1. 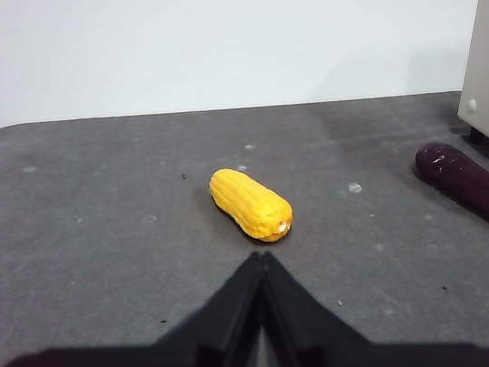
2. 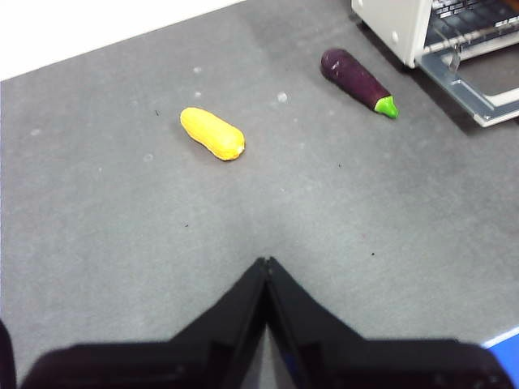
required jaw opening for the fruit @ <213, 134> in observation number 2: 4.5 centimetres
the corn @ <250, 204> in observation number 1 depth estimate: 38.2 centimetres
